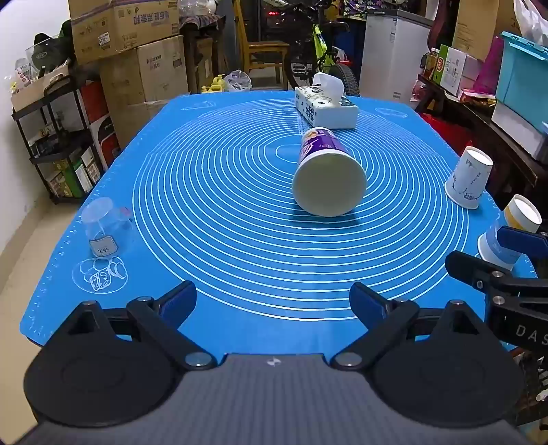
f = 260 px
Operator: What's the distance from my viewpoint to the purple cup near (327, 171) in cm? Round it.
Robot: Approximately 25 cm.
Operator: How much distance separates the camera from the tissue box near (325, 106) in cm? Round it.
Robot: It's 42 cm away.
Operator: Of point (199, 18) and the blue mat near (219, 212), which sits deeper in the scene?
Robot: It would be point (199, 18).
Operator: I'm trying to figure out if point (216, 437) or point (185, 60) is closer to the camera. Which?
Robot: It's point (216, 437).
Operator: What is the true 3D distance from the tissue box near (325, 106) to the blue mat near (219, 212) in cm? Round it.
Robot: It's about 28 cm.
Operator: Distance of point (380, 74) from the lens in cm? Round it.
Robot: 137 cm or so.
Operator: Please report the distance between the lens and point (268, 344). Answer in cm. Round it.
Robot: Approximately 19 cm.
